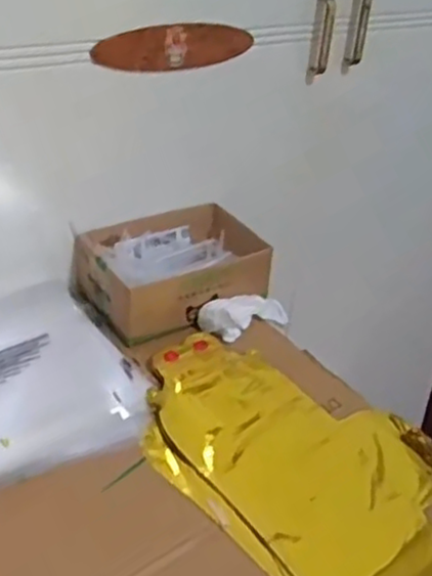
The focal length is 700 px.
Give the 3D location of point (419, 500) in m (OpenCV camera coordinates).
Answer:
(0.169, 0.174, 0.598)

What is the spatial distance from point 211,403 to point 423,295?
36.68 inches

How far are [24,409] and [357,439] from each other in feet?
0.961

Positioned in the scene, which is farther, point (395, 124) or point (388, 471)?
point (395, 124)

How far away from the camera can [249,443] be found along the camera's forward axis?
63.2cm

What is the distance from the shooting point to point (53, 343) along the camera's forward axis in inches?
28.50

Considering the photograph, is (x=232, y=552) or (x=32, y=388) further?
(x=32, y=388)

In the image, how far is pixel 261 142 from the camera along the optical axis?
150.0cm

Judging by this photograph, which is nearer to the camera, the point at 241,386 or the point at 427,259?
the point at 241,386

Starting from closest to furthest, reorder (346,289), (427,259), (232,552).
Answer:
(232,552)
(427,259)
(346,289)

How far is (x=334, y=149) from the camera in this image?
1409mm

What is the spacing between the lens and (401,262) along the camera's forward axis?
4.802 feet

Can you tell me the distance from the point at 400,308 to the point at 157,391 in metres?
0.980

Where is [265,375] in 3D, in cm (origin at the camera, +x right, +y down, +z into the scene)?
(5.1, 8.5, 71.1)

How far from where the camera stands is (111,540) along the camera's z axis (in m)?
0.561

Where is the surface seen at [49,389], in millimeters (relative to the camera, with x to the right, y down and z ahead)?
(-149, 89, 672)

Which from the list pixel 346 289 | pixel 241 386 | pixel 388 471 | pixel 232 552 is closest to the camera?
pixel 232 552

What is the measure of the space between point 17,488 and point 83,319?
0.206 m

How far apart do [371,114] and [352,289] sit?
1.444ft

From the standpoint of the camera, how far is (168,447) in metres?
0.632

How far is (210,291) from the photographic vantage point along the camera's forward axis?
770 mm

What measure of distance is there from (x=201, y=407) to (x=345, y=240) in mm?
937

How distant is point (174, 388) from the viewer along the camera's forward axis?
26.63 inches
